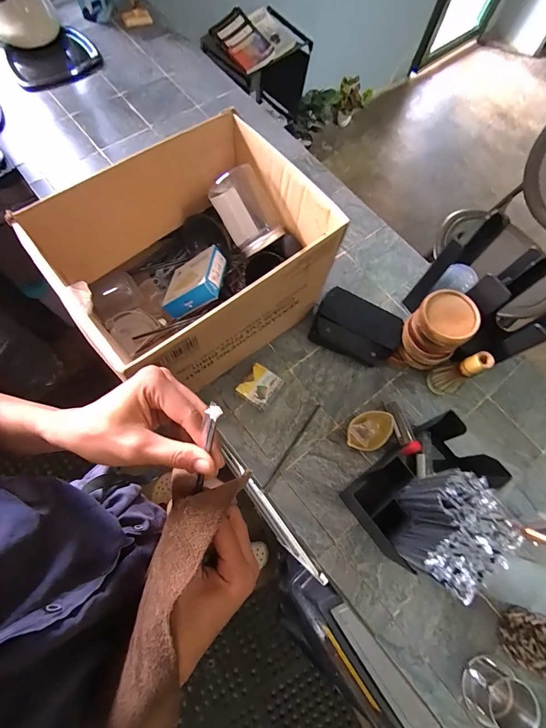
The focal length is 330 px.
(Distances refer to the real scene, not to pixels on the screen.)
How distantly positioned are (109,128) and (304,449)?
977 millimetres

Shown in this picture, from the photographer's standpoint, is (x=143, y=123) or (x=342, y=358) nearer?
(x=342, y=358)

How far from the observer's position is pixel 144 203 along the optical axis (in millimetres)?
591

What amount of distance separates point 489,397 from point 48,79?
1.443 metres

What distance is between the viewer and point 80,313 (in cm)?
43.7

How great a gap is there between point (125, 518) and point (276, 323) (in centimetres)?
41.5

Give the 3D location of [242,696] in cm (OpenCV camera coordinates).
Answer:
(-12.1, 132.7, 123.4)

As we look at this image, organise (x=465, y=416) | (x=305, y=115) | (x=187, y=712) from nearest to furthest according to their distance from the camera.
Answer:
(x=465, y=416) < (x=187, y=712) < (x=305, y=115)

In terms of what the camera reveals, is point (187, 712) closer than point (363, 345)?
No

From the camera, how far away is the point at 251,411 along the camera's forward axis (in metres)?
0.659

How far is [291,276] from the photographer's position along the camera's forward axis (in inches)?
20.78

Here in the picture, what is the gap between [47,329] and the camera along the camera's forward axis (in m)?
1.474

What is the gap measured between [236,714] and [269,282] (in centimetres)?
166.3

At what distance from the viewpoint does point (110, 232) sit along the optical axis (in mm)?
594

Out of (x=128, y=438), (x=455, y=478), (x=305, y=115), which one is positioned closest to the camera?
(x=128, y=438)

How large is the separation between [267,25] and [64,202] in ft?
5.792

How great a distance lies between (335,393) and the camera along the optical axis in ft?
2.272

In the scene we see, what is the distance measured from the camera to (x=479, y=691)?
1.812 feet

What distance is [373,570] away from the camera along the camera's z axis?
0.573m

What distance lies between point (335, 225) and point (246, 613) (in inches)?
59.49

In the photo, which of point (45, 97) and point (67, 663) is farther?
point (45, 97)

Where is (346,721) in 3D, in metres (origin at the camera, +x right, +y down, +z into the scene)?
(0.289, 1.413, 1.234)

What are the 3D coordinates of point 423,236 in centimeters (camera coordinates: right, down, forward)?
(89.9, -75.3, 211.6)
